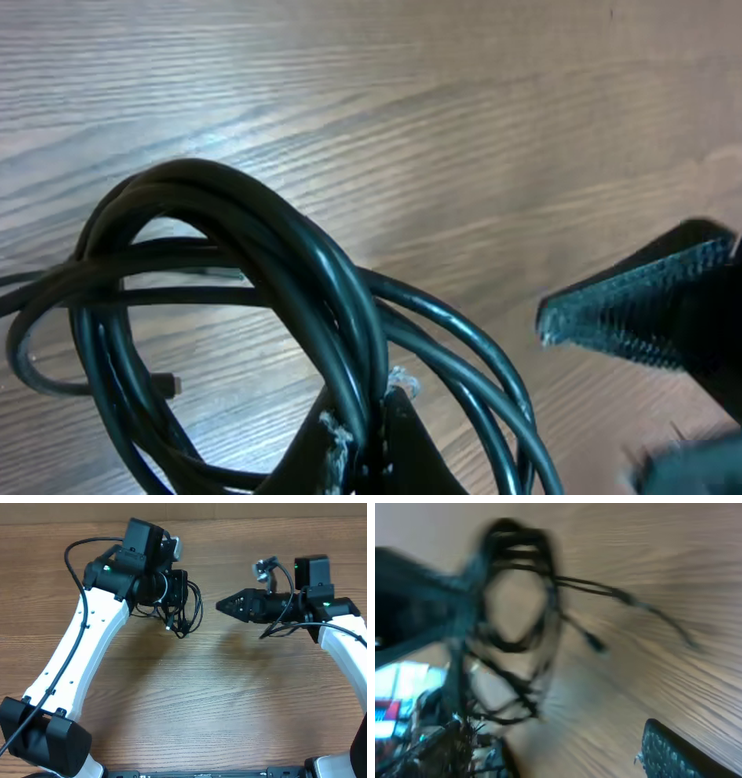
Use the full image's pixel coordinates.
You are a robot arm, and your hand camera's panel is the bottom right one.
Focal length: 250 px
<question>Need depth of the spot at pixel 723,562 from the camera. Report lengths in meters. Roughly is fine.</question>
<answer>0.25 m</answer>
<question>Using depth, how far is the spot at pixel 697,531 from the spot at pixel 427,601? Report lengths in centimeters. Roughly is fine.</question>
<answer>30 cm</answer>
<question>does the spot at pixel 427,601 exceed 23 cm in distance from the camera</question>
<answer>no</answer>
